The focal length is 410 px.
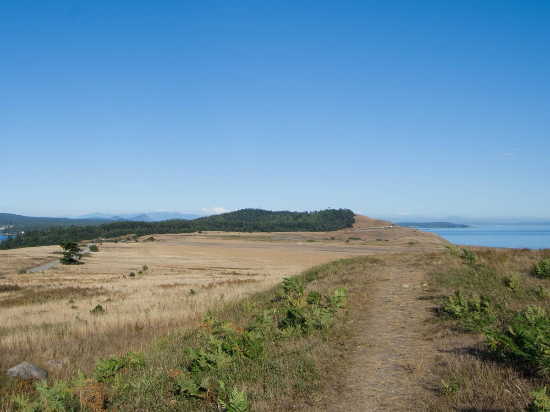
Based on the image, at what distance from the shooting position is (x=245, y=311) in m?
14.0

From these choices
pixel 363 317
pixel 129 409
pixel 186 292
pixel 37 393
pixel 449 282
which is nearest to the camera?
pixel 129 409

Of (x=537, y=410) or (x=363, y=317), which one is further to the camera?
(x=363, y=317)

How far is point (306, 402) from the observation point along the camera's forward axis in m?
5.61

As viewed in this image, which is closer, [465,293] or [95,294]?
[465,293]

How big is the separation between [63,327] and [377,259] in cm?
1437

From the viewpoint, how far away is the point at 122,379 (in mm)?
7780

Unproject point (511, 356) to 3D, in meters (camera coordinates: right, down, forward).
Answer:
(3.43, 2.20, 5.78)

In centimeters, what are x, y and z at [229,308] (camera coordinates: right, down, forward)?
(-168, 390, 1571)

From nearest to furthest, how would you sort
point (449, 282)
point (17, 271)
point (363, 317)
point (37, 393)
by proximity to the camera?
1. point (37, 393)
2. point (363, 317)
3. point (449, 282)
4. point (17, 271)

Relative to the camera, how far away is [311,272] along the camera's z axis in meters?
21.9

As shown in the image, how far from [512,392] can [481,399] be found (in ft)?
1.23

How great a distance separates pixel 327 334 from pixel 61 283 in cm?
3521

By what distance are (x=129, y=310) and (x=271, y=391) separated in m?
14.4

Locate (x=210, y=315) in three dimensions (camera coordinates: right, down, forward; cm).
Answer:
(-179, 309, 1172)

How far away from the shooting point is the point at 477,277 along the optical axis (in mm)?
12884

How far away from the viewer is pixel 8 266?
59.8m

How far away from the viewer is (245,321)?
39.7ft

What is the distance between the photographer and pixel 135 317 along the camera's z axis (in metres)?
16.6

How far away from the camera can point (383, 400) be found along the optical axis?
5.31 metres

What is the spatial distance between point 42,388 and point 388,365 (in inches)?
213

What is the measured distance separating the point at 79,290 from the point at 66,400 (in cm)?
2601

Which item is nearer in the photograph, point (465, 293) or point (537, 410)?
point (537, 410)
